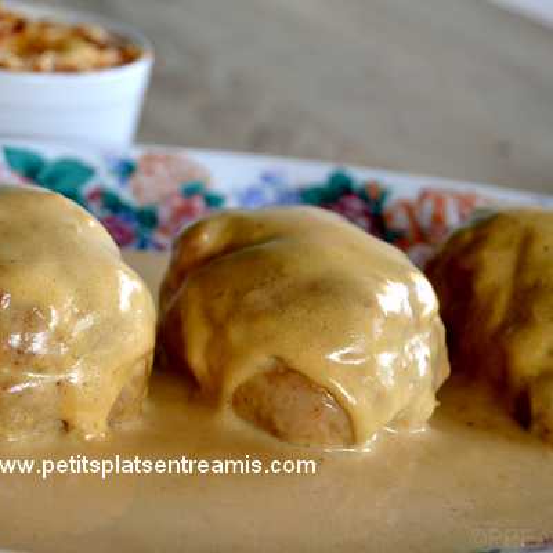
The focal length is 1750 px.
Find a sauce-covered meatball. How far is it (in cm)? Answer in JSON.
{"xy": [304, 324], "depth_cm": 36.4}
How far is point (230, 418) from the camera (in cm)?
37.1
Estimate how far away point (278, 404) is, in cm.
36.6
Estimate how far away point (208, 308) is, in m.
0.374
